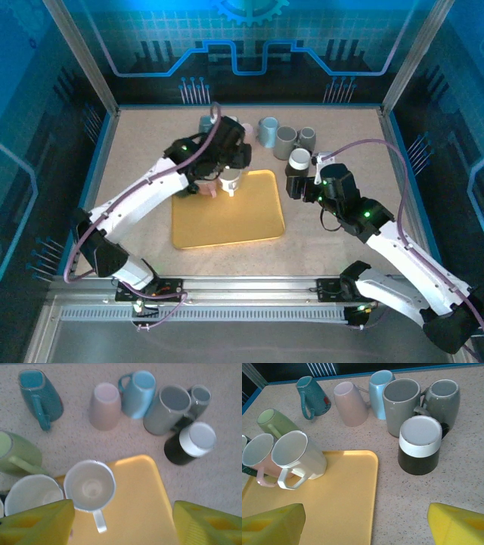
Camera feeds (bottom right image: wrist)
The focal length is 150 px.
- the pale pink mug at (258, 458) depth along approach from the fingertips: 227 millimeters
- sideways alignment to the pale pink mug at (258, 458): Left 240 millimeters
